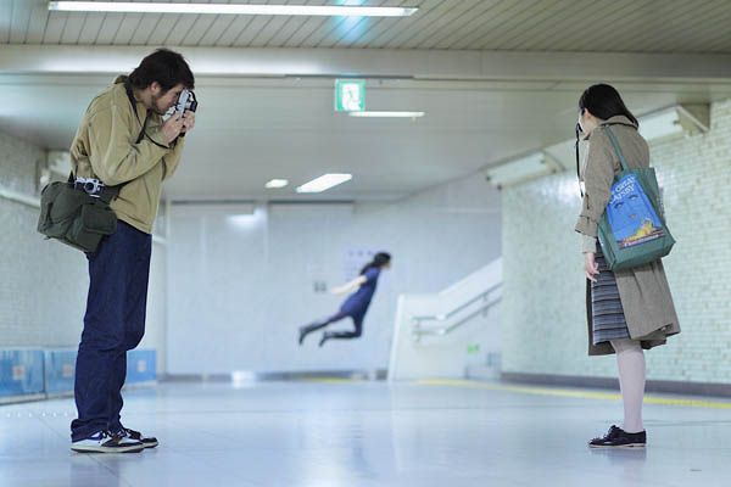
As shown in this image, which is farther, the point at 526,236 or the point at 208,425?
the point at 526,236

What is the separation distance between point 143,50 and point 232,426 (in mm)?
4788

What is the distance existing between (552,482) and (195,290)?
21.1 metres

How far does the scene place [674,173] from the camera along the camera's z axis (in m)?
14.1

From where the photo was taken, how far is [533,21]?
10.3 meters

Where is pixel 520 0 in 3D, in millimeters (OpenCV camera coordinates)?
(1257, -1967, 9609)

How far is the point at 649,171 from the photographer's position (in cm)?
562

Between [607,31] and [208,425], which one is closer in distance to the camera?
[208,425]

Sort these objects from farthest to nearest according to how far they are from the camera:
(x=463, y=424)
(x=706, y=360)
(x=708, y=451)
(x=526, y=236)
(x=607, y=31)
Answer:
(x=526, y=236), (x=706, y=360), (x=607, y=31), (x=463, y=424), (x=708, y=451)

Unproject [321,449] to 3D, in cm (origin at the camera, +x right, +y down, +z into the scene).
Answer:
(-21, 96, 552)

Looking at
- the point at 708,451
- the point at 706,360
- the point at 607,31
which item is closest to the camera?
the point at 708,451

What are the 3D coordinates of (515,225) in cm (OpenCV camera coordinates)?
(245, -29, 1934)

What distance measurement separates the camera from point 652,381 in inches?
567

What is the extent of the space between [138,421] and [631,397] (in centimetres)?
386

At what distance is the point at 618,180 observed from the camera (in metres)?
5.60

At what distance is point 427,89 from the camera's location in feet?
41.7

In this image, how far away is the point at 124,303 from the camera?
5387 millimetres

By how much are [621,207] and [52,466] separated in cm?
277

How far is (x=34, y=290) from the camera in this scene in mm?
15523

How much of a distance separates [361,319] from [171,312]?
4.24 meters

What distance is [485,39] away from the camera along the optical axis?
11.0m

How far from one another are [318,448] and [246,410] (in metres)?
4.17
